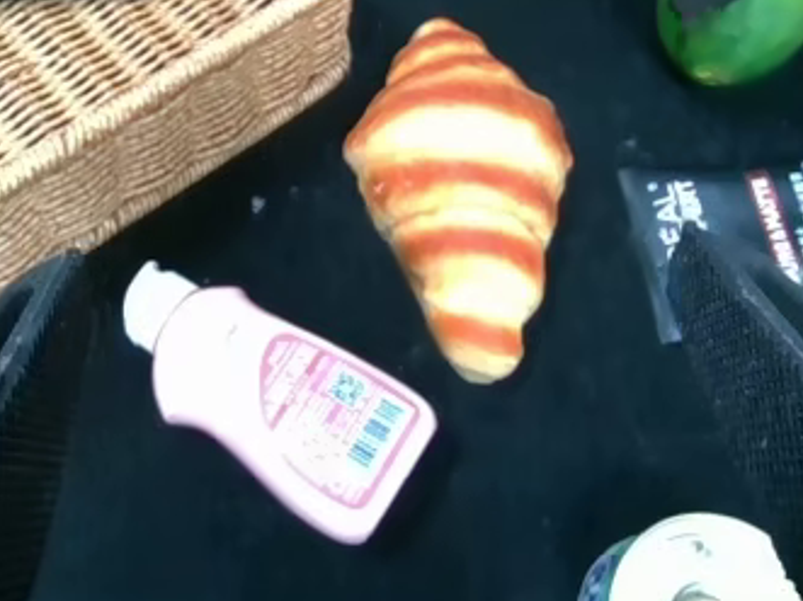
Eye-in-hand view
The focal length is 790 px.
**Question:** Making a two-panel strip of the croissant and the pink bottle near column 314, row 418 arranged as they are in the photo, which panel goes on the right, the croissant or the pink bottle near column 314, row 418?
**Answer:** the croissant

**Question:** If the items were listed from top to bottom as they appear in the image, would the pink bottle near column 314, row 418 come before the croissant?
**Answer:** no

**Question:** Asked which side of the pink bottle near column 314, row 418 the croissant is on, which answer would be the truth, left or right?
**Answer:** right

